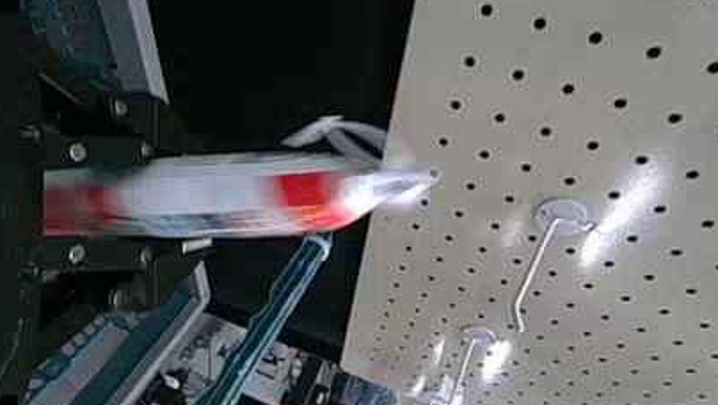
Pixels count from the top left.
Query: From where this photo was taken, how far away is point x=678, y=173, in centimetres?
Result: Roughly 22.5 centimetres from the viewpoint.
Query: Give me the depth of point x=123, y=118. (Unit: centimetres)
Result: Depth: 11.5 centimetres.
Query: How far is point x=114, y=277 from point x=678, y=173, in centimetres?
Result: Around 28.9 centimetres, point to point.
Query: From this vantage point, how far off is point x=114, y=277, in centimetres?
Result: Depth: 11.8 centimetres.
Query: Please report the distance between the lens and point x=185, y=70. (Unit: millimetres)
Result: It's roughly 343 millimetres from the lens.
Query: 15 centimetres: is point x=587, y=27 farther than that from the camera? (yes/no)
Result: yes
